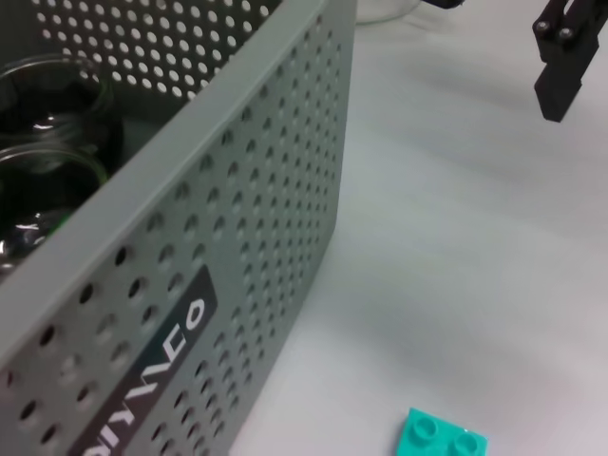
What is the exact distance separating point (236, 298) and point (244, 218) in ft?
0.088

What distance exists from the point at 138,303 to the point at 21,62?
0.255 metres

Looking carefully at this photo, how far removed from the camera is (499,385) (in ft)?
0.812

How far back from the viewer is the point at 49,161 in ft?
0.910

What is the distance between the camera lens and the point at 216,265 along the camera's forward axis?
15.4 cm

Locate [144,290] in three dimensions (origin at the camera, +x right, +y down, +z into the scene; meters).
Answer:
(-0.033, 0.013, 0.125)

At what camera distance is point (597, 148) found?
0.347m

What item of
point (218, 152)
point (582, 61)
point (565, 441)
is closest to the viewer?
point (218, 152)

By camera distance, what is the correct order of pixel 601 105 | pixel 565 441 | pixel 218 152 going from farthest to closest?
pixel 601 105, pixel 565 441, pixel 218 152

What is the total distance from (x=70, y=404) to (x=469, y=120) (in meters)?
0.314

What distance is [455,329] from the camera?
26.5 centimetres

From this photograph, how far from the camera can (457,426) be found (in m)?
0.236

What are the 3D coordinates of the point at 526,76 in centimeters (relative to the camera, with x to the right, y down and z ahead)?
(15.6, -10.6, 39.8)

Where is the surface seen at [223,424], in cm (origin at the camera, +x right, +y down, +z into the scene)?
(-2.5, 6.5, 19.8)

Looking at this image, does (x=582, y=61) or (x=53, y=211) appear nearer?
(x=582, y=61)

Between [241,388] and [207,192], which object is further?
[241,388]

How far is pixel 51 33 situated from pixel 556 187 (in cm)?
29.6

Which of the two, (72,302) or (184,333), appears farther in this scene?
(184,333)

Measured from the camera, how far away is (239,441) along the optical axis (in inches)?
9.16

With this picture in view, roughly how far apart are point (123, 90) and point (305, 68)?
196 millimetres

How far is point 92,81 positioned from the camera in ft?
1.083

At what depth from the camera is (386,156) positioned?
346 mm

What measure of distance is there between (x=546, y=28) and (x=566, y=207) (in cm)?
15.0
